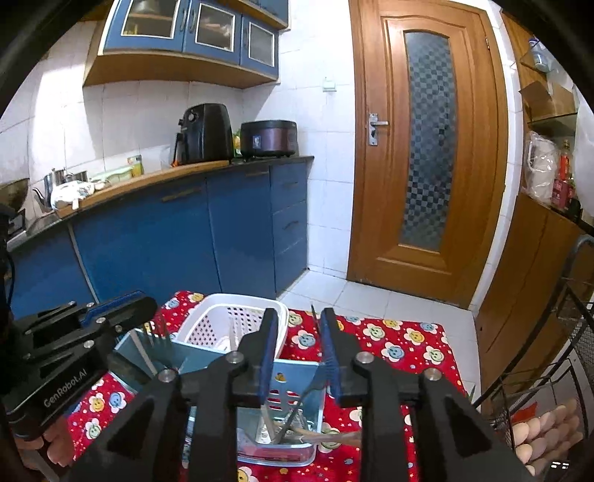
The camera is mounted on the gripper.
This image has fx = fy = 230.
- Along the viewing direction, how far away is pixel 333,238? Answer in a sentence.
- The depth of pixel 333,238 is 147 cm.
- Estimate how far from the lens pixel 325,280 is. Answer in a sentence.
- In this image, the depth of pixel 325,280 is roughly 155 cm.
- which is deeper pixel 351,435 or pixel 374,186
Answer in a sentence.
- Of pixel 351,435 and pixel 374,186, the one with the larger depth is pixel 374,186.
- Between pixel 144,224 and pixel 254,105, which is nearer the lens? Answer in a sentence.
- Comparing how far pixel 254,105 and pixel 144,224 are from the camera, the nearer is pixel 144,224.
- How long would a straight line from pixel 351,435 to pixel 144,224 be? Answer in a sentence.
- From pixel 351,435 to pixel 144,224 it is 67 cm.
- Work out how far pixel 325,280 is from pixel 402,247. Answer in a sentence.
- Pixel 325,280 and pixel 402,247 sit about 56 cm from each other.
